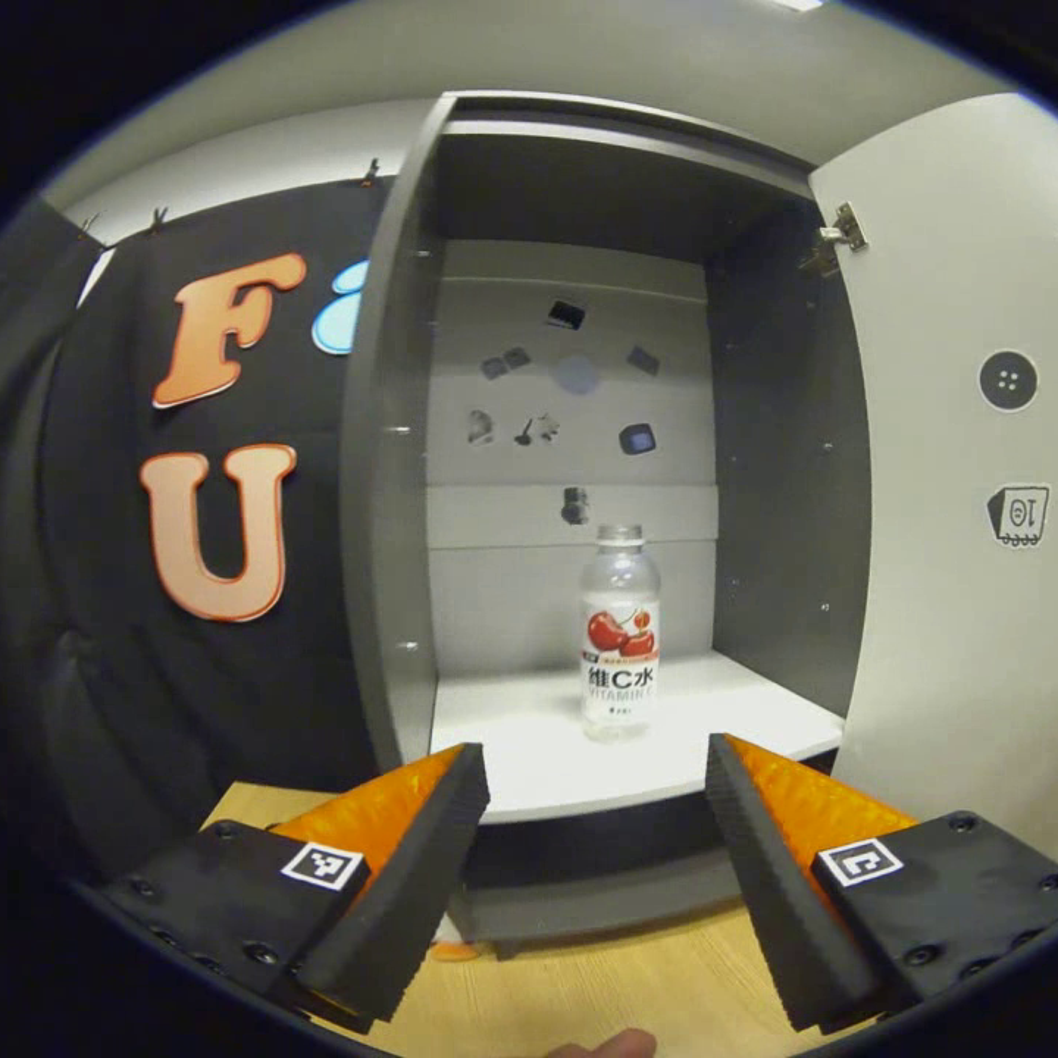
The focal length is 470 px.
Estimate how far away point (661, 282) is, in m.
0.57
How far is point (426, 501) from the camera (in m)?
0.49
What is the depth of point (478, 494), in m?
0.51
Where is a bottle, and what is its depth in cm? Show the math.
Location: (617, 651)
Opposite edges: (581, 632), (660, 632)
Span in pixels = 660 - 581 = 79 px
True span ~ 6.1 cm
Distance from the camera = focal length * true span / span in pixels = 470 * 6.1 / 79 = 36.3 cm
